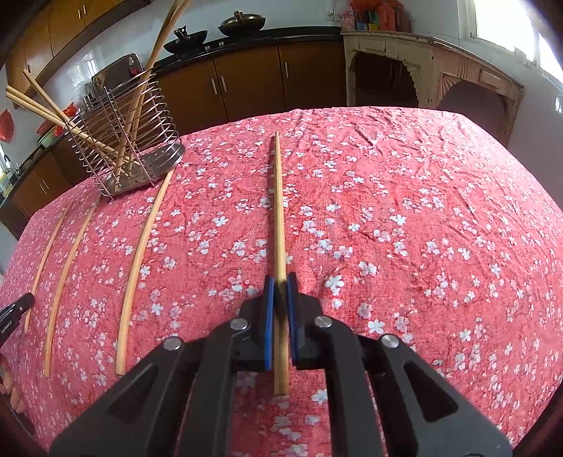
> Which of the point at [427, 166] and the point at [376, 100] is at the greater distance from the camera?
Options: the point at [427, 166] | the point at [376, 100]
the point at [376, 100]
> Does the point at [268, 243] or the point at [185, 70] sit farther from the camera?
Options: the point at [268, 243] | the point at [185, 70]
the point at [185, 70]
> How far away does the point at [181, 188] sit from the point where this was shot?
Options: 0.411 m | 0.217 m | 0.061 m | 0.115 m
0.217 m
> Could you estimate how far the point at [368, 115] is from the camera?
Options: 0.610 m | 0.142 m | 0.295 m | 1.263 m
0.295 m
> Estimate the distance from the camera to the point at [168, 98].
Options: 1.024 m | 0.499 m
1.024 m
> Not the pixel distance, the real one: how far is the point at [168, 98] from the point at [185, 70]?
Options: 0.133 m | 0.211 m | 0.336 m | 0.534 m
0.211 m
> Straight-line distance, the point at [181, 188] to the point at [268, 243]?
Options: 0.130 m | 0.387 m | 0.224 m
0.130 m
